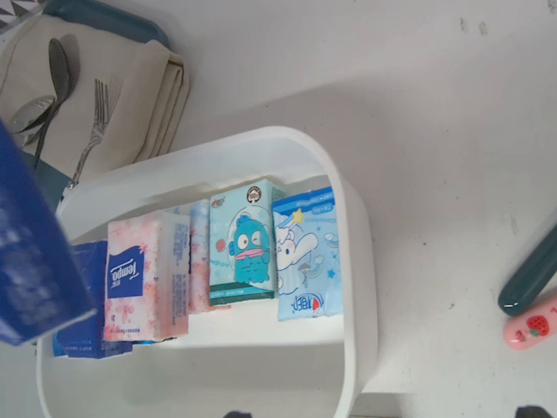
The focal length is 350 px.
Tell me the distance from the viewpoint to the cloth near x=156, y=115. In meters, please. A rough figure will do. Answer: The distance between the lens and the cloth near x=156, y=115 is 0.34 m.
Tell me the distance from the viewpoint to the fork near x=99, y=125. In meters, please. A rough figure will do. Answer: The distance between the lens and the fork near x=99, y=125 is 0.37 m.
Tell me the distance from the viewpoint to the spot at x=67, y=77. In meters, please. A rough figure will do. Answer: The distance between the lens and the spot at x=67, y=77 is 0.39 m.
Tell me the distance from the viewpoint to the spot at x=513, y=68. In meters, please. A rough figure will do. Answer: The distance between the lens and the spot at x=513, y=68 is 0.19 m.
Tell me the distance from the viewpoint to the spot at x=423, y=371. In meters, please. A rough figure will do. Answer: The distance between the lens and the spot at x=423, y=371 is 0.19 m.
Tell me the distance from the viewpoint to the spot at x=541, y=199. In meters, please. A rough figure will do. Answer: The distance between the lens and the spot at x=541, y=199 is 0.17 m.
